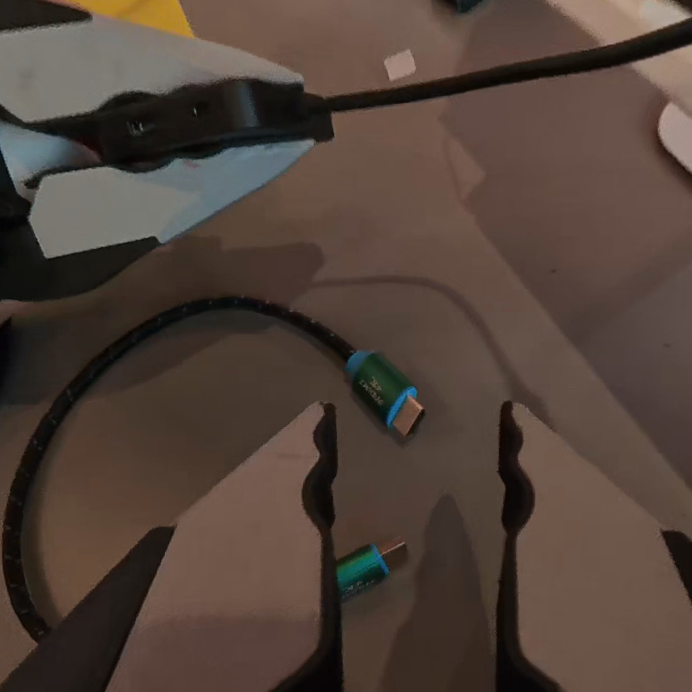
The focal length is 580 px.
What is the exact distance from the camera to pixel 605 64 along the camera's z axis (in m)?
0.158

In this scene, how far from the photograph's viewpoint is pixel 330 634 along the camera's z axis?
0.231ft

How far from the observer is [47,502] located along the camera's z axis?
27.0 cm

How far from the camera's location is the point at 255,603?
7.6cm

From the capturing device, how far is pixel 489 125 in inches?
12.63

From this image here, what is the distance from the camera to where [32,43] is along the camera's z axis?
0.219m

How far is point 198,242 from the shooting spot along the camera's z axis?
34.0 cm

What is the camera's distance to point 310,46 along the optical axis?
1.355ft

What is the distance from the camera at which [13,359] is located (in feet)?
1.097

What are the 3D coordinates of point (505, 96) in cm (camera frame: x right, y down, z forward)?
(8.7, -12.4, 32.9)
